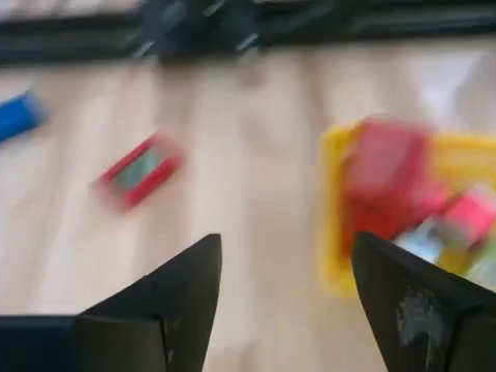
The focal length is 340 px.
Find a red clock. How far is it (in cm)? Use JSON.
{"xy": [141, 171], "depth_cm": 28.2}
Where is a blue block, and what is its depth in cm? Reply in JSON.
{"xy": [14, 117], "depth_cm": 31.5}
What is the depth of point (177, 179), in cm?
28.9
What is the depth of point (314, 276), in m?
0.24
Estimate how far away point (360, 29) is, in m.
0.37
